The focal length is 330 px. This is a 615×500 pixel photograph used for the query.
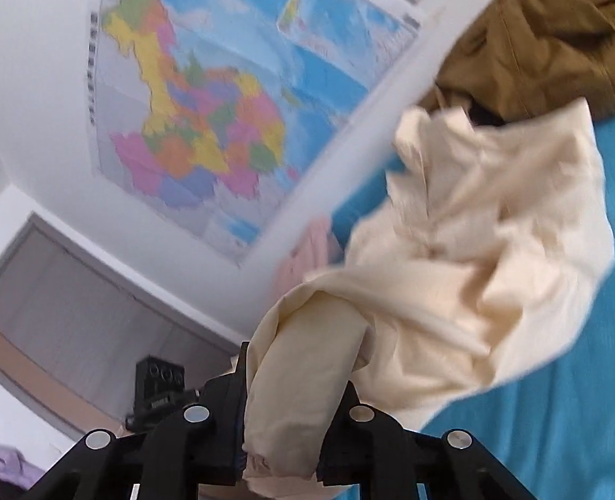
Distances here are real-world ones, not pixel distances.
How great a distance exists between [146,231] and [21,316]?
0.96m

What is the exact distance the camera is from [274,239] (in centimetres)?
92.5

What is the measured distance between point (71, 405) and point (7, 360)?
1.458 ft

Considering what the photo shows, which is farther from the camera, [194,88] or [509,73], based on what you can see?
[194,88]

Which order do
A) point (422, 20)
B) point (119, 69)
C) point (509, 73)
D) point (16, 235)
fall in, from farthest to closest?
point (16, 235) > point (119, 69) > point (422, 20) > point (509, 73)

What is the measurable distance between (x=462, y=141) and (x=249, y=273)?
2.990ft

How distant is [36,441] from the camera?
98.0cm

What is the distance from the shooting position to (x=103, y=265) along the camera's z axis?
4.869 ft

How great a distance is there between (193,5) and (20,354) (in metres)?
1.73

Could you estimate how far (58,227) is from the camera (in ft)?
4.62

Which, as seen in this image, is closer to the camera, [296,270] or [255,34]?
[255,34]

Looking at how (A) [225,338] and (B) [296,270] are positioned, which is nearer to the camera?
(B) [296,270]

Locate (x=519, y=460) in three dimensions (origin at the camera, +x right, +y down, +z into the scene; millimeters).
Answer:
(147, 133, 149)

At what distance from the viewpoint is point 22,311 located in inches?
47.86

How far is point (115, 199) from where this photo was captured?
1069 mm

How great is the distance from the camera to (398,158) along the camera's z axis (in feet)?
2.00

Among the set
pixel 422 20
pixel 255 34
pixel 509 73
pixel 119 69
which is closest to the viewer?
pixel 509 73

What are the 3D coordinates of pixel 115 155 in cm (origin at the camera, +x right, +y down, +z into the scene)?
(-59.0, -31.1, 87.0)

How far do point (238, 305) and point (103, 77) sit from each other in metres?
1.02

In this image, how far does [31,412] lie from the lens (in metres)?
1.04

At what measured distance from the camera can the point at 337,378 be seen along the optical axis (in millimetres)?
84

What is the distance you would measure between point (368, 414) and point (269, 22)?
605 millimetres

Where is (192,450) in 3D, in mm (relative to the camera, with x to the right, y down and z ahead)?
(-26, 46, 62)
